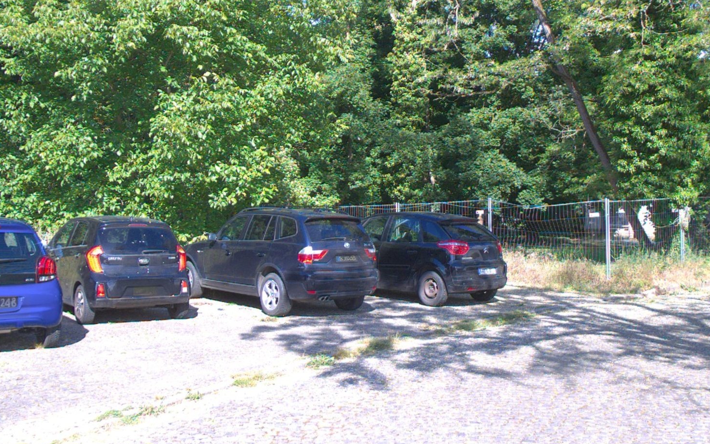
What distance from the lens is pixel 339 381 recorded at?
7.66 metres

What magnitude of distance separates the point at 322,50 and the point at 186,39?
349 cm

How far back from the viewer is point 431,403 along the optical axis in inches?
264

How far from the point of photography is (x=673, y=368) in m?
8.36

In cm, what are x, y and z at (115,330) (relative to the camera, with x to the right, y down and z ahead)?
(-327, 141, 1067)

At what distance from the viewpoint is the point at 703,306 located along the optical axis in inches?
566

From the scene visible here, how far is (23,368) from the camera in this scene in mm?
8189

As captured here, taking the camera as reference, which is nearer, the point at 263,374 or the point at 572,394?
the point at 572,394

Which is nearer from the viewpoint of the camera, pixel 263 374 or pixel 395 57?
pixel 263 374

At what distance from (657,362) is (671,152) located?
40.6ft

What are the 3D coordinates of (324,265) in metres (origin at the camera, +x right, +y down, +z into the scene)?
(-0.48, 0.64, 12.19)

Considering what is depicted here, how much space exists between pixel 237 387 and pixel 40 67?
16136mm

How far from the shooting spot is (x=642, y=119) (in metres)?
19.9

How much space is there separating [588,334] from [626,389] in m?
3.59

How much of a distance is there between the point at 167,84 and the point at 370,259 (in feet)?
31.3

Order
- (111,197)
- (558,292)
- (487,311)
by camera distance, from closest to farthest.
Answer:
(487,311), (558,292), (111,197)

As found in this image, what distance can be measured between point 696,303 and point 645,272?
11.0ft

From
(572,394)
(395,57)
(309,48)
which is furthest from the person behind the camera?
(395,57)

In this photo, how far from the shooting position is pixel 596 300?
15.9m

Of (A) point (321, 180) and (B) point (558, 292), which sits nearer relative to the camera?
(B) point (558, 292)

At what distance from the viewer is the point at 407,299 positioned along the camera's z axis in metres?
15.3

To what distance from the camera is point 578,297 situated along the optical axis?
1644 centimetres

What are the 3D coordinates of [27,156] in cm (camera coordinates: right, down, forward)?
(-869, -165, 2070)
